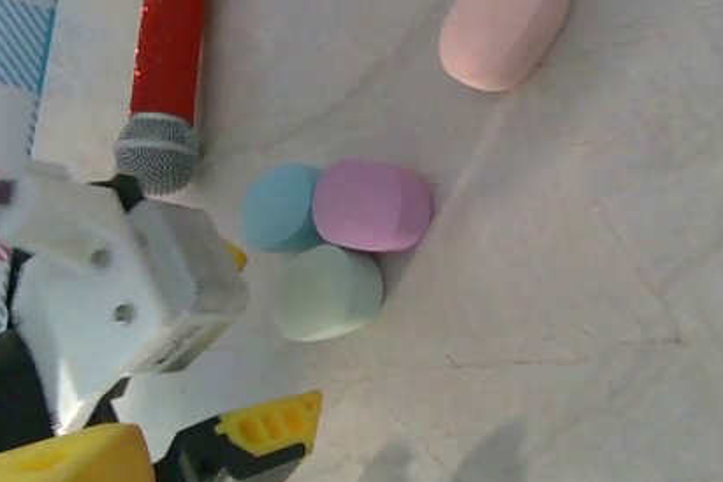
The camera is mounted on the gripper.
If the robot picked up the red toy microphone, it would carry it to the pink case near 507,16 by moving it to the right in the frame.
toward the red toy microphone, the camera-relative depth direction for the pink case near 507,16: farther
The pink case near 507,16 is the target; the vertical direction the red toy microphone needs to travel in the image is up.
